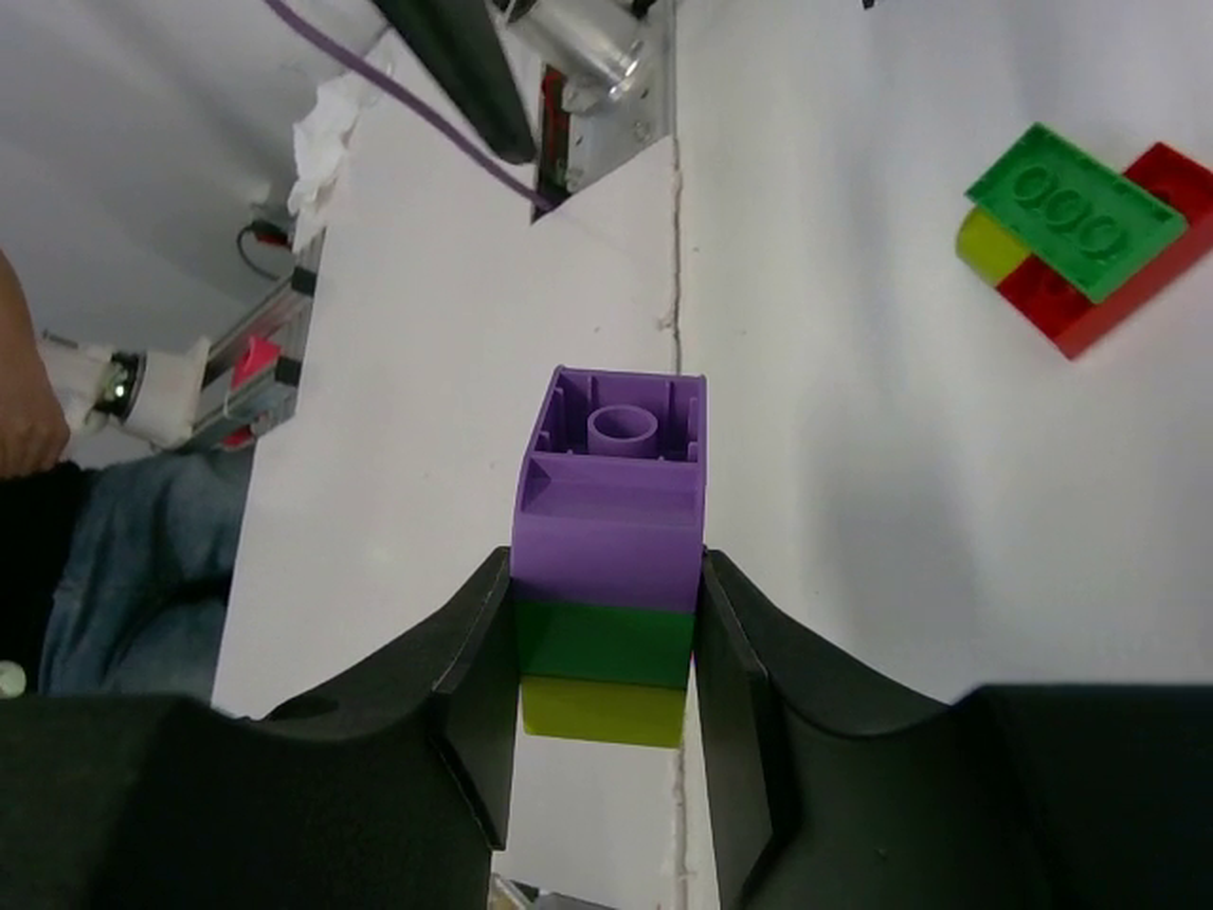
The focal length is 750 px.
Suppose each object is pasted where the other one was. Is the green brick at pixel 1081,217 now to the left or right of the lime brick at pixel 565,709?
left
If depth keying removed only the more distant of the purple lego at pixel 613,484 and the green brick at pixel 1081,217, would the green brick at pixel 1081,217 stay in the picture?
no
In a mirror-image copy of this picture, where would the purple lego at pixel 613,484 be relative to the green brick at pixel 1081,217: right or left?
right
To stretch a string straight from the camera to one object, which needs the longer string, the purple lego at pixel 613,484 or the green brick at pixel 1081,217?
the green brick
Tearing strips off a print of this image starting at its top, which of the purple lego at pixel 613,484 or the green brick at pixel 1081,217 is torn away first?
the green brick
